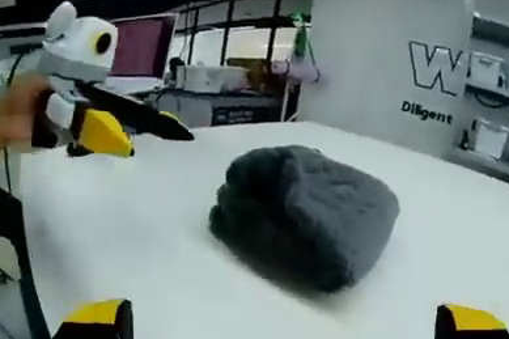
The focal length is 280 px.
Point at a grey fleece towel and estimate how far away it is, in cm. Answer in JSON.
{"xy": [301, 215], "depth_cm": 23.7}
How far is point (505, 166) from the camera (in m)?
1.582
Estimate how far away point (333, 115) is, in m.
2.926
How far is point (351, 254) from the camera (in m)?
0.223
